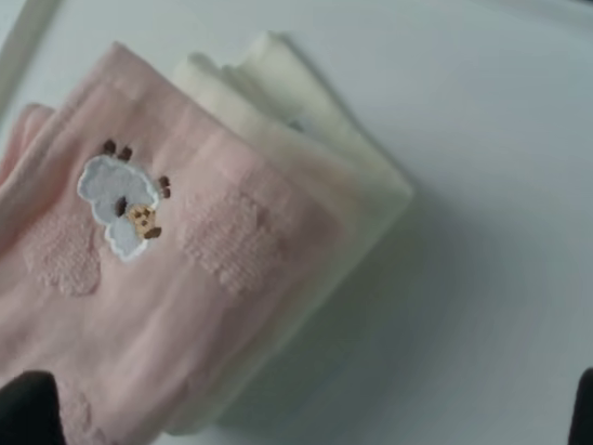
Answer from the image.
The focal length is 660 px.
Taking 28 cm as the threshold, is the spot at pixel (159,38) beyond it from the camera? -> yes
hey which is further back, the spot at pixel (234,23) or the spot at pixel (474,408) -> the spot at pixel (234,23)
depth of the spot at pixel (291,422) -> approx. 31 cm
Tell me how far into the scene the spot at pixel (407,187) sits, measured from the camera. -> approx. 31 cm
